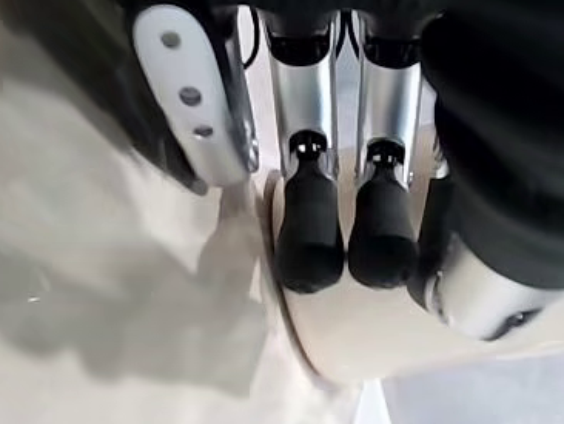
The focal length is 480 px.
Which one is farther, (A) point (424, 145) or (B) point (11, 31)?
(A) point (424, 145)

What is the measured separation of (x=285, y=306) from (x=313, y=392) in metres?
0.037

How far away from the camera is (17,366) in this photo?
7.6 cm

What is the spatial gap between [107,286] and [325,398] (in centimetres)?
12.6

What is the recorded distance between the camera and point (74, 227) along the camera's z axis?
0.091 meters

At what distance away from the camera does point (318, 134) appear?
0.138 metres

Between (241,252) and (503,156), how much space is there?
3.85 inches

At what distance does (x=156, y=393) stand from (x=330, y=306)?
0.079 m

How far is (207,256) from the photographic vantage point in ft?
0.429

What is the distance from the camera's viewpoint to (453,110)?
0.069 metres

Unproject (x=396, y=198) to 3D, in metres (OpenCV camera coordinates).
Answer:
(0.030, -0.004, 0.124)

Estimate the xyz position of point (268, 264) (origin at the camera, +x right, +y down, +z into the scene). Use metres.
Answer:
(-0.004, 0.018, 0.169)

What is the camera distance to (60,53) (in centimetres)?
9.9

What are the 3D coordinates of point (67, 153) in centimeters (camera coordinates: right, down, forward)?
(-3.7, -1.0, 9.4)

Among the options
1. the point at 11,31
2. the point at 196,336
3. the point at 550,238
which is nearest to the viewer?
the point at 550,238

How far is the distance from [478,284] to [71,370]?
7.1 centimetres

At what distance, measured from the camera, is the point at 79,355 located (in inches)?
3.40

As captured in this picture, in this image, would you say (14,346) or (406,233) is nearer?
(14,346)

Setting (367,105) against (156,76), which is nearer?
(156,76)

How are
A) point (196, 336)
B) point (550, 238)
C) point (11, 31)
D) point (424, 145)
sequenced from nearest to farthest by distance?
1. point (550, 238)
2. point (11, 31)
3. point (196, 336)
4. point (424, 145)

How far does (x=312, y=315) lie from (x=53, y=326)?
0.102m

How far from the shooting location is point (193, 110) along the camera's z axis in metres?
0.098

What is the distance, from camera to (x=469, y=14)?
2.31 inches
